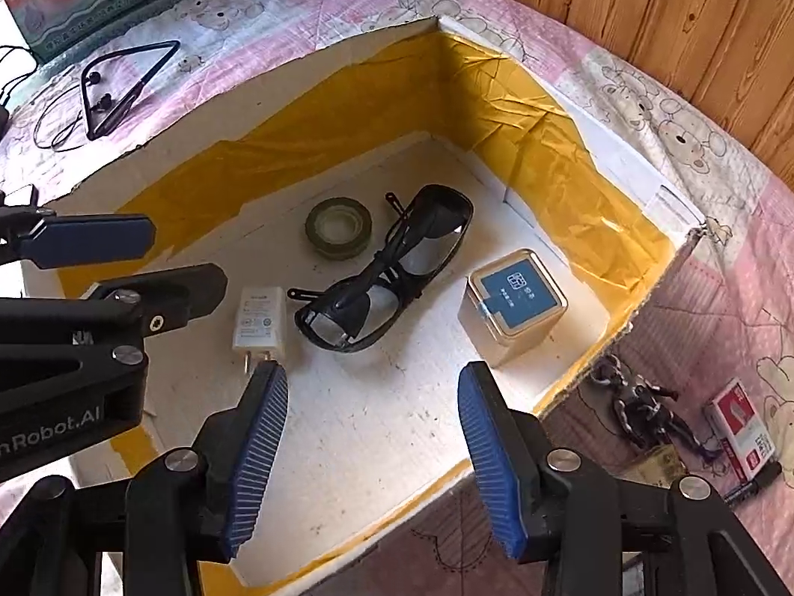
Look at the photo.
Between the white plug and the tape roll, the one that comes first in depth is the white plug.
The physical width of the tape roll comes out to 4.7cm.
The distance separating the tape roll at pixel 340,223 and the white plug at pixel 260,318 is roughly 9.4cm.
